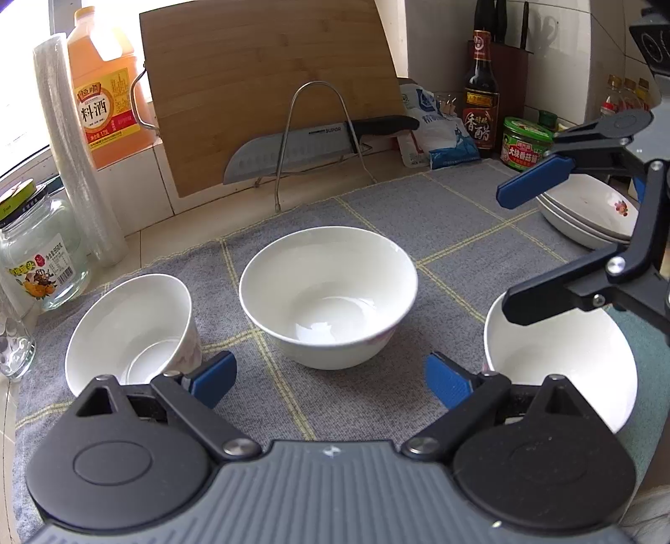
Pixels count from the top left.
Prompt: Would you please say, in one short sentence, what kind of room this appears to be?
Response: It appears to be a kitchen.

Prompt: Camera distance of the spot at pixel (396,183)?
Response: About 414 millimetres.

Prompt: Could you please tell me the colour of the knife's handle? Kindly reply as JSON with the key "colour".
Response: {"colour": "black"}

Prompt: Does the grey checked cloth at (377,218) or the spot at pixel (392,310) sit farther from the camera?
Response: The grey checked cloth at (377,218).

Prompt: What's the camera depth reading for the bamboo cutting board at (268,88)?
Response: About 324 millimetres.

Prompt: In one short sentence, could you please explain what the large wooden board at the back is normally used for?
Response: It is normally used as a surface for cutting and chopping food.

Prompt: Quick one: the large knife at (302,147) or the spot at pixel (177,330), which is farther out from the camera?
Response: The large knife at (302,147).

